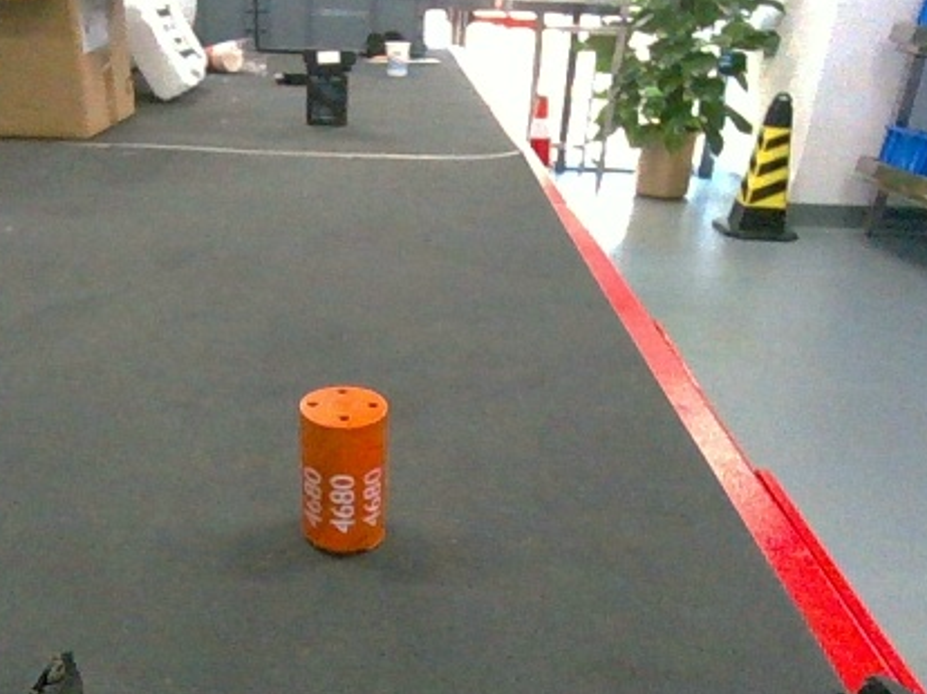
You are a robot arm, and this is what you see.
1. Give an estimate of the overall length of the orange cap near <343, 466>. In inches, please. Digits only.
3.5
2. Do you know how wide the orange cap near <343, 466> is? In inches, please. Digits only.
1.7
3. Please report the distance between the lens and the red border strip near <764, 513>. In inches, please. Digits only.
20.8
